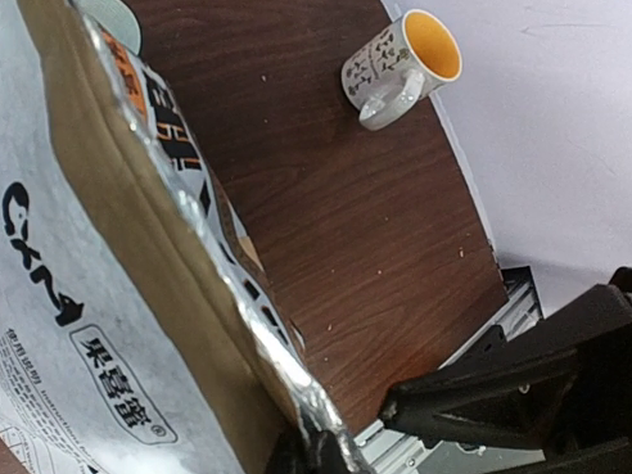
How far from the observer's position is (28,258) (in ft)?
0.34

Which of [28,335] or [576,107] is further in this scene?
[576,107]

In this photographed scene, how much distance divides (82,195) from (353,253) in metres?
0.39

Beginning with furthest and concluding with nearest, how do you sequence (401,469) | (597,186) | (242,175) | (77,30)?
1. (597,186)
2. (401,469)
3. (242,175)
4. (77,30)

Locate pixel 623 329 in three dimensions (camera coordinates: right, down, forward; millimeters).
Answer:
(92, 28, 106)

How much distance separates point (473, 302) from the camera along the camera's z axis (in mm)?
561

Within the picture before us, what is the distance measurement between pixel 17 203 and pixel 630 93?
0.59 m

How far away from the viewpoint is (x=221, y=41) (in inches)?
16.57

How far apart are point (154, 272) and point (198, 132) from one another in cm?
33.1

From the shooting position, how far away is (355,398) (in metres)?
0.43

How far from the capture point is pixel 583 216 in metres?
0.52

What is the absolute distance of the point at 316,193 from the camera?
453 mm

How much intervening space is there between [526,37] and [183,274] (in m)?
0.58

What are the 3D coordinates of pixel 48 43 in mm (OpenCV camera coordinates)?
(-61, -44, 79)

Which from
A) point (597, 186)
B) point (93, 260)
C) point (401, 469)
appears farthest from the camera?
point (597, 186)

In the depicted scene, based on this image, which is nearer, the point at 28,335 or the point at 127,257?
the point at 127,257

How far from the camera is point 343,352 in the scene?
0.44 m

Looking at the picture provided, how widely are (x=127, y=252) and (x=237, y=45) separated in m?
0.40

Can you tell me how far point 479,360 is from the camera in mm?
109

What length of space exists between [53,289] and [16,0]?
0.08 m

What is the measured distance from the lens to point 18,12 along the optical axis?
8.3cm

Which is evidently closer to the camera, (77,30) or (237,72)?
(77,30)

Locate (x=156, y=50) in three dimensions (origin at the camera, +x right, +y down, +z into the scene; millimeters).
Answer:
(-157, -183, 380)
